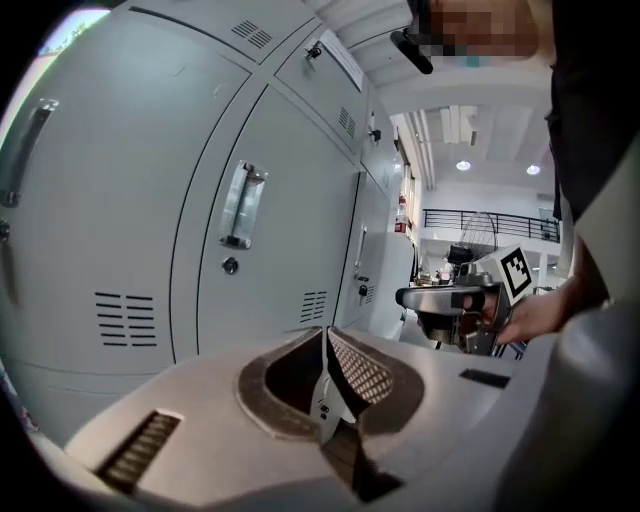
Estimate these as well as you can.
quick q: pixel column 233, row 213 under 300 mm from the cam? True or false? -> True
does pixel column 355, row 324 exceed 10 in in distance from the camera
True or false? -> True
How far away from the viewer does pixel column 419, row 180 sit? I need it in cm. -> 387.1
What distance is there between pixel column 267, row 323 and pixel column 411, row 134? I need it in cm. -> 432.1
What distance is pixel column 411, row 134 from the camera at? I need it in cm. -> 260.8
